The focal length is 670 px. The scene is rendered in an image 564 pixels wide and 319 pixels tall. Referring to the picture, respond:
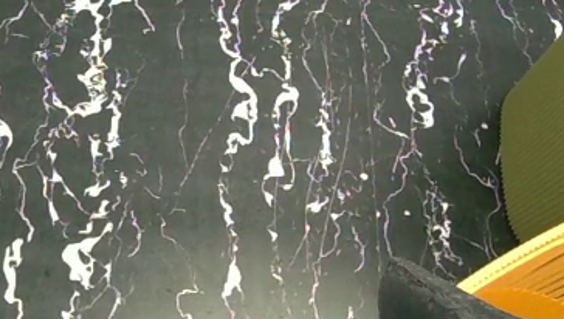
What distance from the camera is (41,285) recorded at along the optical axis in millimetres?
508

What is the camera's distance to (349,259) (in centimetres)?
57.9

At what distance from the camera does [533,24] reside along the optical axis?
734 mm

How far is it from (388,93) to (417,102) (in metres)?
0.029

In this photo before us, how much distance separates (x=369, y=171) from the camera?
24.37 inches

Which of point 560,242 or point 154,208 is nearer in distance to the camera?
point 560,242

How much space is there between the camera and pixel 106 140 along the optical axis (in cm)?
57.1

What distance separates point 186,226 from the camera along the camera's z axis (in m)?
0.557

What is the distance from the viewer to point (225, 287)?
54.4 centimetres

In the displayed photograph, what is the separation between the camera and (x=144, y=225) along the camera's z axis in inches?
21.58

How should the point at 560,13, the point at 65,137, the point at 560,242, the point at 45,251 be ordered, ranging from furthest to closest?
the point at 560,13
the point at 65,137
the point at 45,251
the point at 560,242

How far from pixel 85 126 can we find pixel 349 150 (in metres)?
0.237

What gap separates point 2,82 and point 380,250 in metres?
0.362

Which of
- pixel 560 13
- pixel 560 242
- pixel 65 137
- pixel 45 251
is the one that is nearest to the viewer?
pixel 560 242

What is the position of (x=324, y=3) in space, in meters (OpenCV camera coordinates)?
(0.040, -0.155, 0.685)

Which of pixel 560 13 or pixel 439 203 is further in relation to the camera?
pixel 560 13

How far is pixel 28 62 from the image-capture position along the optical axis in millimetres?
584

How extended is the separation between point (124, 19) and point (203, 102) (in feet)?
0.373

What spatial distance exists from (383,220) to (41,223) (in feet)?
0.962

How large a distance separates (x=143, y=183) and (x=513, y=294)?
309mm

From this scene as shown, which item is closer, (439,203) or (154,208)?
(154,208)

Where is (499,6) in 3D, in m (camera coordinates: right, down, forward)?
(0.221, -0.157, 0.733)

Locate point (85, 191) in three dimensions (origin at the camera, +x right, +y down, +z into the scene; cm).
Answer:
(-16.5, 2.7, 54.8)
